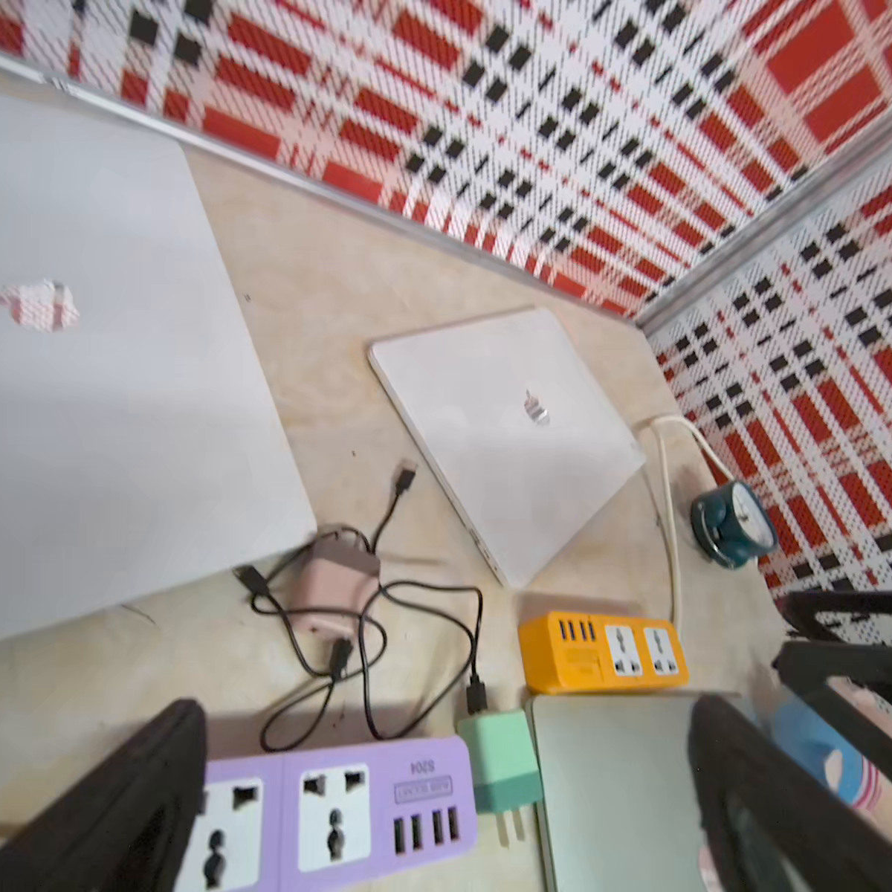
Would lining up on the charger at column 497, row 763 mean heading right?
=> yes
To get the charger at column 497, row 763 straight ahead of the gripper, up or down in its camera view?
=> down
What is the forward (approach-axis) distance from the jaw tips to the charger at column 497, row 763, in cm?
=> 11.3 cm
